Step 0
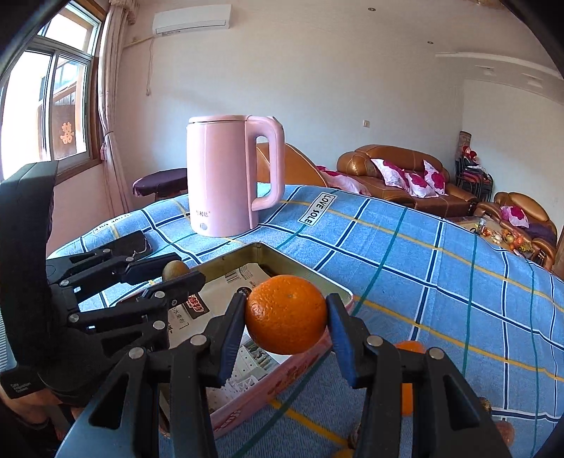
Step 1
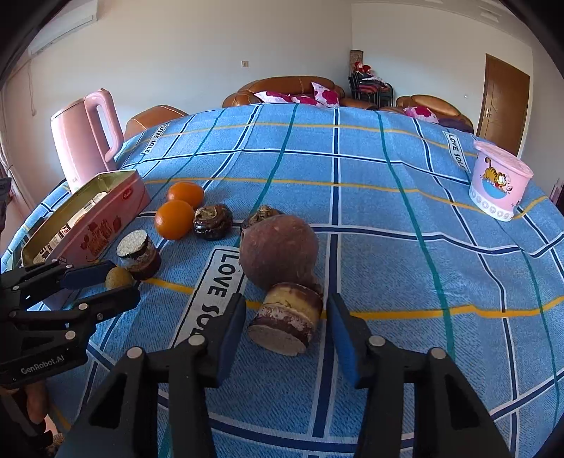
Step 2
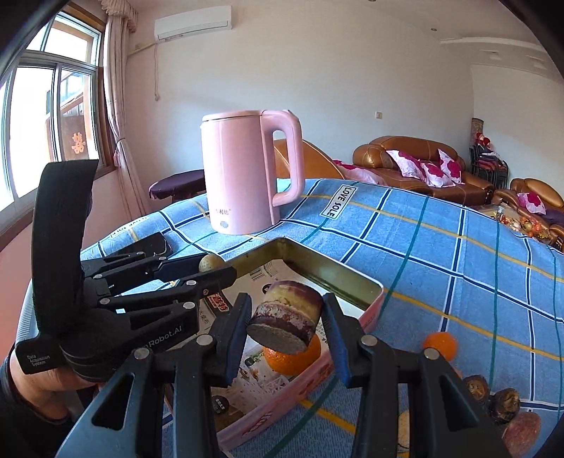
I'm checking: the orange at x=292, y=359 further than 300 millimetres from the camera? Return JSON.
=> {"answer": false}
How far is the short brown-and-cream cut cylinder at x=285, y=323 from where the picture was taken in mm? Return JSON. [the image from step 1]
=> {"answer_mm": 94}
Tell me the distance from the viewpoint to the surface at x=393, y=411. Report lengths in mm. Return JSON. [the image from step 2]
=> {"answer_mm": 40}
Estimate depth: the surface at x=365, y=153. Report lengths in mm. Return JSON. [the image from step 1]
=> {"answer_mm": 286}
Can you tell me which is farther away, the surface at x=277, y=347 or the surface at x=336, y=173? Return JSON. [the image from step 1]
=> {"answer": "surface at x=336, y=173"}
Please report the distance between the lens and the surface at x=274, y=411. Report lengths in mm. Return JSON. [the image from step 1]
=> {"answer_mm": 86}
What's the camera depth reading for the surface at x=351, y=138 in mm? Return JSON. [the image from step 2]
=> {"answer_mm": 2250}
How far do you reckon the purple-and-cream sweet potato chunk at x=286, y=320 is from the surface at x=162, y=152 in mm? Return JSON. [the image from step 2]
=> {"answer_mm": 2360}
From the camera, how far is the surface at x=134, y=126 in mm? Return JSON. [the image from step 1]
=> {"answer_mm": 960}
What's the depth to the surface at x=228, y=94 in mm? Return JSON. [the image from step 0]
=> {"answer_mm": 1753}
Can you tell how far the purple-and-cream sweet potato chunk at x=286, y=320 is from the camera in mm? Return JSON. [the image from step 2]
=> {"answer_mm": 92}
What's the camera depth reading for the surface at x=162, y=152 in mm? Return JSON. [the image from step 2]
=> {"answer_mm": 1842}
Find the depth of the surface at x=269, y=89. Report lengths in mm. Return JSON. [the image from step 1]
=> {"answer_mm": 2125}
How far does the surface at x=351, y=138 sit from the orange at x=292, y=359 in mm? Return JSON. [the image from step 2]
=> {"answer_mm": 2603}
